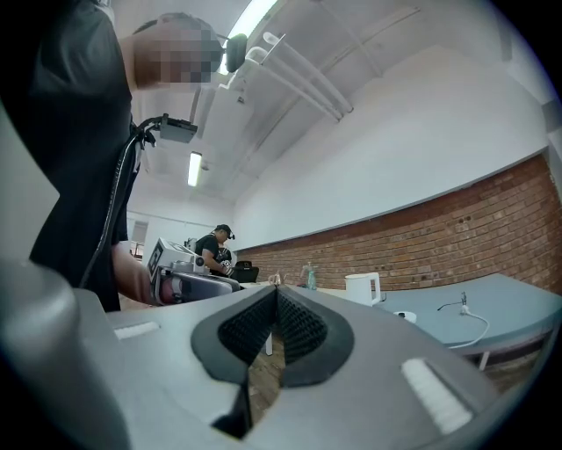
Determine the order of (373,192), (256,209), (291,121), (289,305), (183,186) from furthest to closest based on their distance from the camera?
1. (183,186)
2. (256,209)
3. (291,121)
4. (373,192)
5. (289,305)

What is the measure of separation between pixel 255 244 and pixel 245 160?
180.9 cm

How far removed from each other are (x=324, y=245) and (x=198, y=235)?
348.0 centimetres

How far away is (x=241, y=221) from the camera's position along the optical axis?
3.643 metres

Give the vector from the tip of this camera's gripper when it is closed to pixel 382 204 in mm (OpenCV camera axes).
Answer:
(860, -181, 836)

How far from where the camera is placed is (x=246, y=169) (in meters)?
2.941

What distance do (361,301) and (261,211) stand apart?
2.395 meters

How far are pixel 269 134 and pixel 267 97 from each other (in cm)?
63.3

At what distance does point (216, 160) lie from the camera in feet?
8.648

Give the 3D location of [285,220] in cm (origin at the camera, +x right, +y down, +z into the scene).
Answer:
(8.6, 0.6, 199.6)

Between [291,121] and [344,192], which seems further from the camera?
[291,121]

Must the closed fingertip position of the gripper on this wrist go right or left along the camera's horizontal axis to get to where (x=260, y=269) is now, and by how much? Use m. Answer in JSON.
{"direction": "left", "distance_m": 0.399}

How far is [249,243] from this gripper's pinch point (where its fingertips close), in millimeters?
2920

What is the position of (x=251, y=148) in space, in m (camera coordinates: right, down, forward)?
(-0.558, -1.401, 2.381)

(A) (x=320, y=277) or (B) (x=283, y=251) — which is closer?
(A) (x=320, y=277)

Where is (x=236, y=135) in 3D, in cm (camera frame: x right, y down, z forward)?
(-62.0, -119.7, 166.0)

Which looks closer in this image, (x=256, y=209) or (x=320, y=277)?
(x=320, y=277)

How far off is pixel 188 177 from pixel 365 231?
3442 mm

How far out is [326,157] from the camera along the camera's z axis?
5.059 ft

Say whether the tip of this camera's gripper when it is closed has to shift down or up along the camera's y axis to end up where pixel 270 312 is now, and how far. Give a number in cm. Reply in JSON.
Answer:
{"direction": "down", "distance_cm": 2.2}

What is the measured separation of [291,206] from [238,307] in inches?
74.66

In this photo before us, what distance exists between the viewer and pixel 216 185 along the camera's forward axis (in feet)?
11.626

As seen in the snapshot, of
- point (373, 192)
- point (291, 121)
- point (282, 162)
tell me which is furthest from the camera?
point (282, 162)

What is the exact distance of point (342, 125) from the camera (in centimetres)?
137.2

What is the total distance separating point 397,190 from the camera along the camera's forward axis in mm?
850

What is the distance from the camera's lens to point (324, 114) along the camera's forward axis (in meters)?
1.657

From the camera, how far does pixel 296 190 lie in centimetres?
192.0
